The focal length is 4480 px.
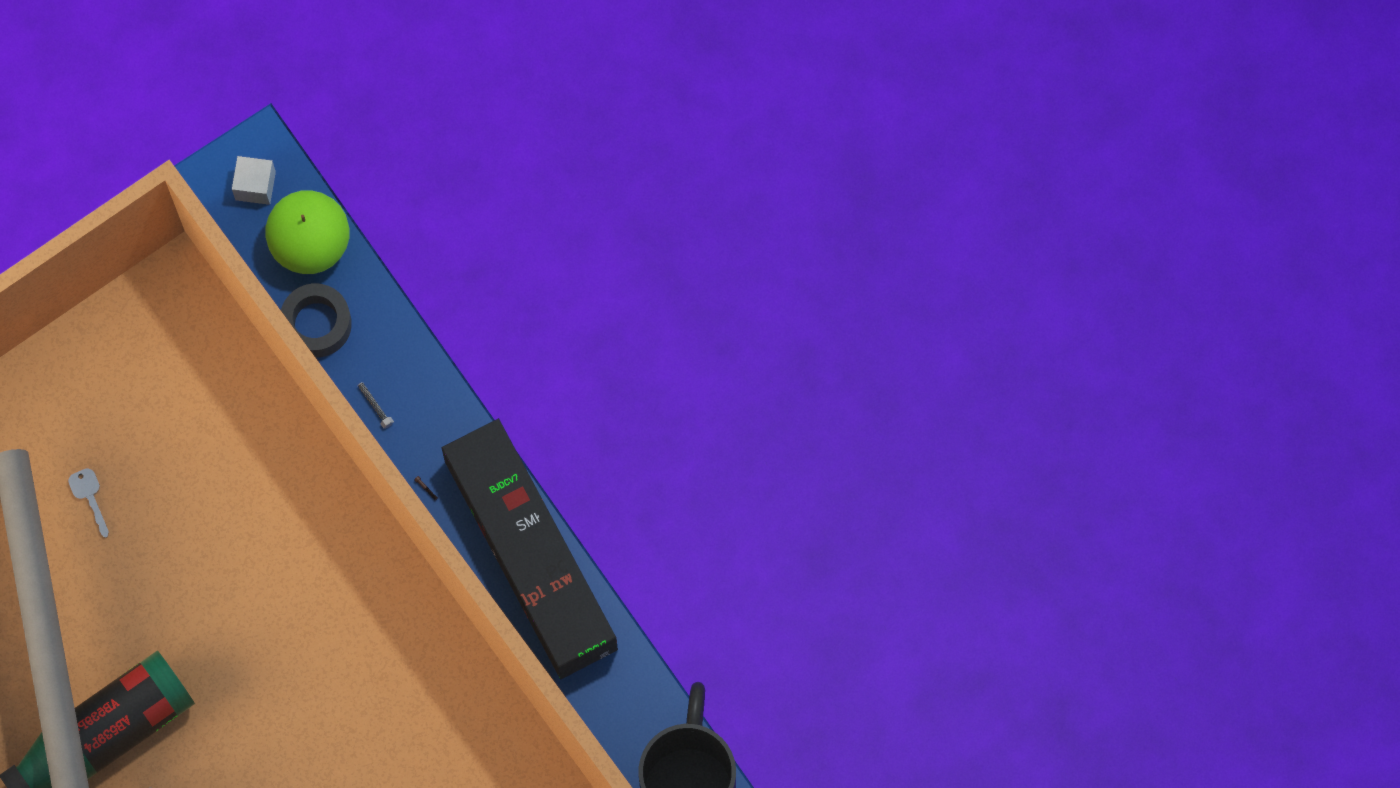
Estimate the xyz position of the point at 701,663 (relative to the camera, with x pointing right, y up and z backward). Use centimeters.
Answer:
(0.1, -24.2, -402.6)

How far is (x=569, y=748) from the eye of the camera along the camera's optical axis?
3127 millimetres

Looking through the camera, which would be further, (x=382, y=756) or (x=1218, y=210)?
(x=1218, y=210)

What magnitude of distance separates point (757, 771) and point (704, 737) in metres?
0.903

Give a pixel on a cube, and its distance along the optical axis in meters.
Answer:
(253, 180), 3.250 meters

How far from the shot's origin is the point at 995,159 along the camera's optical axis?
415.3cm

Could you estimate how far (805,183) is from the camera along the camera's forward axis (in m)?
4.148

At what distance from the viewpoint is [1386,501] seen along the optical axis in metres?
4.062

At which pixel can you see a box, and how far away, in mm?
[529,548], 3156 mm

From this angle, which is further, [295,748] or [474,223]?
[474,223]

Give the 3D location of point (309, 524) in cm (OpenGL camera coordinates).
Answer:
(-27.9, -9.3, -320.3)

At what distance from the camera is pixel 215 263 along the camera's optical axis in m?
3.208

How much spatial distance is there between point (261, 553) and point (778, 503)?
950mm

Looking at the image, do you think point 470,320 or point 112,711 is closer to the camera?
point 112,711

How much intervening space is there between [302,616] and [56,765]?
21.2cm

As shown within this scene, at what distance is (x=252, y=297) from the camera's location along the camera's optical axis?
3.127 meters

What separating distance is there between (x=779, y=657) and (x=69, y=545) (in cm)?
98.6

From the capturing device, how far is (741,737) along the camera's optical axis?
4007 millimetres

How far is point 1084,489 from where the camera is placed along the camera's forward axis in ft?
13.343
